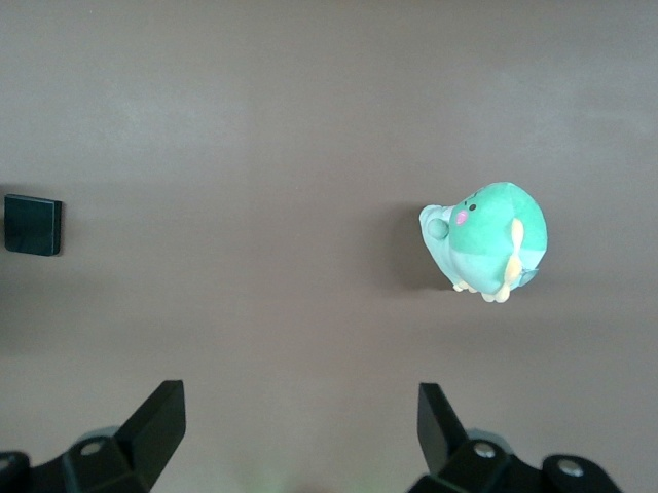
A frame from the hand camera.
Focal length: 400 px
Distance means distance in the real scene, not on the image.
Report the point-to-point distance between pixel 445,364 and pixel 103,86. Estimated: 25.8 inches.
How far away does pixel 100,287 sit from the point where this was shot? 24.0 inches or so.
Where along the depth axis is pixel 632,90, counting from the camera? 22.0 inches or so.
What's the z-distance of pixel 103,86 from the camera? About 22.1 inches from the camera.
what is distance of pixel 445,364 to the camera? About 24.7 inches.
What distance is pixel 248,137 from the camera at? Somewhere near 22.5 inches.
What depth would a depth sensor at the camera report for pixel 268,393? About 25.1 inches from the camera.
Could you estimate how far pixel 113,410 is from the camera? The depth is 25.4 inches.
